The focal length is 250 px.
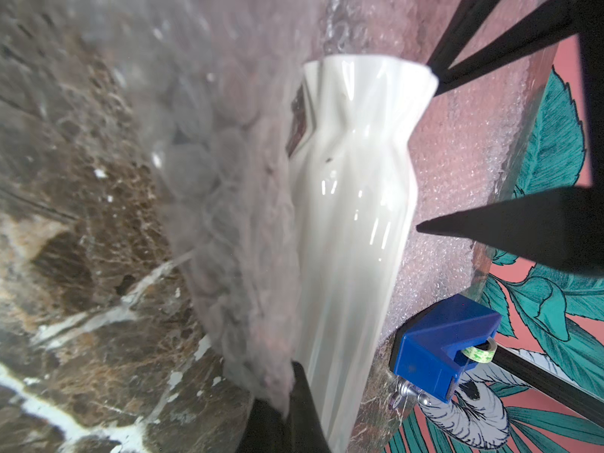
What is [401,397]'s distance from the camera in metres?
0.42

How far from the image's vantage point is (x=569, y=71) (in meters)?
0.42

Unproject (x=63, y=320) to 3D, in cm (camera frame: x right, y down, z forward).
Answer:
(-8.7, 3.2, 8.3)

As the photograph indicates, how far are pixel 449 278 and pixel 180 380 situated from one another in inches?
14.49

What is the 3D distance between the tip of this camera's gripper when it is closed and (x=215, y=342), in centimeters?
5.5

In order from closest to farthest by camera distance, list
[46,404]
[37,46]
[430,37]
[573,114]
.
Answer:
1. [37,46]
2. [46,404]
3. [430,37]
4. [573,114]

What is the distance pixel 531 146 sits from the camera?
1.564 ft

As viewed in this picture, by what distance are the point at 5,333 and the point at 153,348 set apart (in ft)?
0.17

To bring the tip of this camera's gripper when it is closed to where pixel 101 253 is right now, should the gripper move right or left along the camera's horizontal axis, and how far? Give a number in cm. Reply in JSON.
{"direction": "left", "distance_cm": 6.5}

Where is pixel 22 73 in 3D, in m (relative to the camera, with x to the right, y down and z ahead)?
(-0.075, -0.038, 0.062)

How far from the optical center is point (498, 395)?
1.846 ft

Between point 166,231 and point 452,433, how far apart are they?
2.133ft

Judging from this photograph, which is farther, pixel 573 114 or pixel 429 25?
pixel 573 114

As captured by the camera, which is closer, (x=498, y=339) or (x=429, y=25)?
(x=429, y=25)

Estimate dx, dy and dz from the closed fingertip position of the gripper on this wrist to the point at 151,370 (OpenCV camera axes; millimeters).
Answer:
(-63, 10, 18)

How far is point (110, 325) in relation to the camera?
0.309ft

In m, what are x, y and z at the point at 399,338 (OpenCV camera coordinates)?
(0.115, 0.124, 0.310)

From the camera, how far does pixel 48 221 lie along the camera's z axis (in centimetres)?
7.3

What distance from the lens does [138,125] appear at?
8.4 cm

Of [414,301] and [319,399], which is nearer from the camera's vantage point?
[319,399]

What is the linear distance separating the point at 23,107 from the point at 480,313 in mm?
448

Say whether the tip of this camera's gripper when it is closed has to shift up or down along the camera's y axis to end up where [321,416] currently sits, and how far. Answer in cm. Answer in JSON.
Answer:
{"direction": "down", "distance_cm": 5.7}

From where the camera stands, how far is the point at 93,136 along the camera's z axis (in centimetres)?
7.6

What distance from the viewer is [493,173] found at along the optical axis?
36.8cm

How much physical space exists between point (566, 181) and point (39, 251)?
64.6cm

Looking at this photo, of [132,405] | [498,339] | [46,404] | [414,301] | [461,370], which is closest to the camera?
[46,404]

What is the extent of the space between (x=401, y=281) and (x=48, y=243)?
10.77 inches
